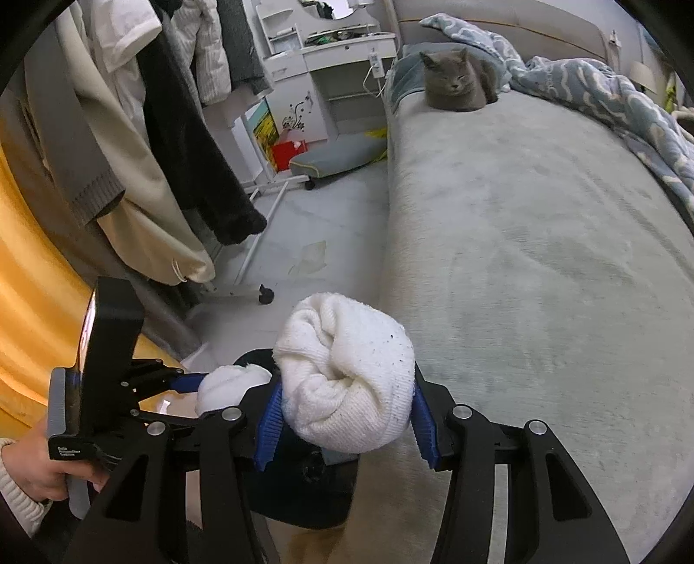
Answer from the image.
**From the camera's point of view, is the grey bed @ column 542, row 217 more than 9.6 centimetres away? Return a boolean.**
true

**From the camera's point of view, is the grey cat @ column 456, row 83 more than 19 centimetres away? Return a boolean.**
true

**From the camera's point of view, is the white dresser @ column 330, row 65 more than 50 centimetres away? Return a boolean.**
true

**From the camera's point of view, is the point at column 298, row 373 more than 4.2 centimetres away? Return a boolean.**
true

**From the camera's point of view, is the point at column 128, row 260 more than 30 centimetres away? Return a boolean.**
true

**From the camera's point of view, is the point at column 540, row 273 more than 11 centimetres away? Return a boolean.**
true

